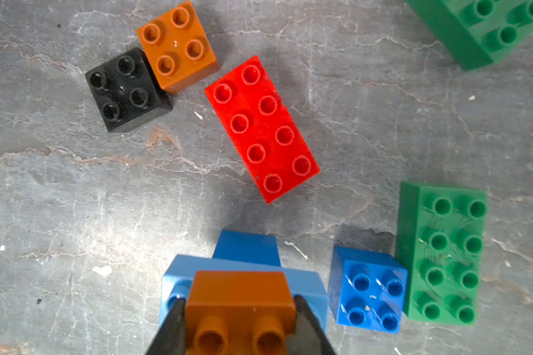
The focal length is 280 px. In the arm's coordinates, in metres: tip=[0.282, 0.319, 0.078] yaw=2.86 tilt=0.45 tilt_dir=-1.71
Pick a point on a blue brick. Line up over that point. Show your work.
Blue brick: pixel (244, 245)
Spot straight below the gripper: (240, 310)
Gap right in the image ≈ -0.001 m
Gap up in the image ≈ 0.004 m
Image right, in the arm's axes = (cos(yaw), sin(yaw)) = (cos(2.86), sin(2.86)) = (-0.961, 0.278)
Image up, in the arm's axes = (-sin(yaw), cos(yaw)) = (-0.278, -0.961)
Move = gap right × image right + gap up × image up = -0.001 × (-0.961, 0.278) + 0.004 × (-0.278, -0.961) = (0.000, -0.004) m
Goal = tip + move = (0.282, 0.319) + (0.000, -0.004) = (0.282, 0.315) m
Distance to move = √(0.000² + (-0.004)²) = 0.004 m
Lined up already (within 0.02 m)? 0.004 < 0.02, so yes
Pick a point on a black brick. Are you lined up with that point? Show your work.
Black brick: pixel (123, 91)
Spot straight below the gripper: (240, 310)
Gap right in the image ≈ -0.063 m
Gap up in the image ≈ 0.078 m
Image right, in the arm's axes = (cos(yaw), sin(yaw)) = (cos(2.86), sin(2.86)) = (-0.961, 0.278)
Image up, in the arm's axes = (-sin(yaw), cos(yaw)) = (-0.278, -0.961)
Move = gap right × image right + gap up × image up = -0.063 × (-0.961, 0.278) + 0.078 × (-0.278, -0.961) = (0.039, -0.092) m
Goal = tip + move = (0.282, 0.319) + (0.039, -0.092) = (0.321, 0.227) m
Distance to move = √(0.039² + (-0.092)²) = 0.100 m
Lined up (within 0.02 m)? 0.100 ≥ 0.02, so no
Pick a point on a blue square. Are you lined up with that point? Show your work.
Blue square: pixel (369, 289)
Spot straight below the gripper: (240, 310)
Gap right in the image ≈ 0.060 m
Gap up in the image ≈ -0.013 m, after correcting for the viewing angle (in raw pixels, the point is above the landing spot)
Image right, in the arm's axes = (cos(yaw), sin(yaw)) = (cos(2.86), sin(2.86)) = (-0.961, 0.278)
Image up, in the arm's axes = (-sin(yaw), cos(yaw)) = (-0.278, -0.961)
Move = gap right × image right + gap up × image up = 0.060 × (-0.961, 0.278) + (-0.013) × (-0.278, -0.961) = (-0.054, 0.029) m
Goal = tip + move = (0.282, 0.319) + (-0.054, 0.029) = (0.228, 0.348) m
Distance to move = √((-0.054)² + 0.029²) = 0.061 m
Lined up (within 0.02 m)? 0.061 ≥ 0.02, so no
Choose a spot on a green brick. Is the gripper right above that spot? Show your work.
Green brick: pixel (444, 252)
Spot straight below the gripper: (240, 310)
Gap right in the image ≈ 0.098 m
Gap up in the image ≈ 0.003 m
Image right, in the arm's axes = (cos(yaw), sin(yaw)) = (cos(2.86), sin(2.86)) = (-0.961, 0.278)
Image up, in the arm's axes = (-sin(yaw), cos(yaw)) = (-0.278, -0.961)
Move = gap right × image right + gap up × image up = 0.098 × (-0.961, 0.278) + 0.003 × (-0.278, -0.961) = (-0.095, 0.024) m
Goal = tip + move = (0.282, 0.319) + (-0.095, 0.024) = (0.187, 0.343) m
Distance to move = √((-0.095)² + 0.024²) = 0.098 m
Lined up (within 0.02 m)? 0.098 ≥ 0.02, so no
